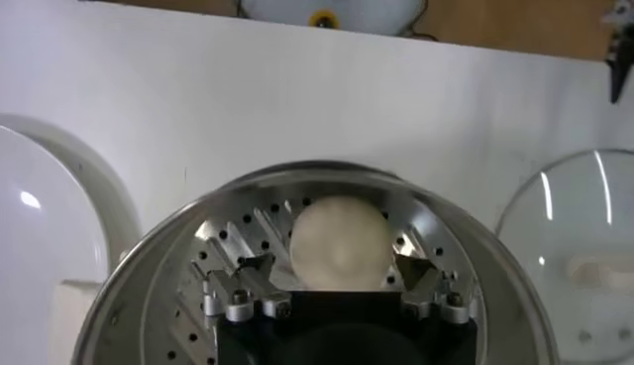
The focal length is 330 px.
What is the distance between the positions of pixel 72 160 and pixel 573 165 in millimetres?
613

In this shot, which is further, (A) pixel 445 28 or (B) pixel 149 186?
(A) pixel 445 28

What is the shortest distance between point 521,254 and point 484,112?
0.622 ft

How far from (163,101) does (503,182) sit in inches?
16.80

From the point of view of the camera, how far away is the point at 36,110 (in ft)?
1.21

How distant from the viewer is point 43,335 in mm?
391

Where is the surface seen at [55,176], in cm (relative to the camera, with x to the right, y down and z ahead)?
(-30.0, -0.9, 36.5)

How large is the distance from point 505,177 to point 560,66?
150 mm

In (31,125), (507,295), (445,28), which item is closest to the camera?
(507,295)

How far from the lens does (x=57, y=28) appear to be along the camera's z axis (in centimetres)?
36.2

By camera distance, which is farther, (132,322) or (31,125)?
(31,125)

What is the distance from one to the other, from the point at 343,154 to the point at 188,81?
200 millimetres

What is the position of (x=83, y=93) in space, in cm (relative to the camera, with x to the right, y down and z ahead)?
(-27.3, -10.4, 37.1)

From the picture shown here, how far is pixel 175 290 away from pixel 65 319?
2.82 inches

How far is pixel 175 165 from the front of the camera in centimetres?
38.5

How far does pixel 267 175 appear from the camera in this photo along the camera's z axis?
0.20 meters

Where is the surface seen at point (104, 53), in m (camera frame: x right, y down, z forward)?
(-0.247, -0.149, 0.367)

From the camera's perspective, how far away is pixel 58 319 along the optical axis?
0.660 ft

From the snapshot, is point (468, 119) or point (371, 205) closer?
point (371, 205)

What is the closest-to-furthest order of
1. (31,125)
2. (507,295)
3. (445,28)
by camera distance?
(507,295), (31,125), (445,28)

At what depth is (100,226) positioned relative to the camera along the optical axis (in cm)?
36.8

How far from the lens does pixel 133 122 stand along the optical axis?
37.7 centimetres

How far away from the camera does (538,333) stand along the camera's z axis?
19.6 cm
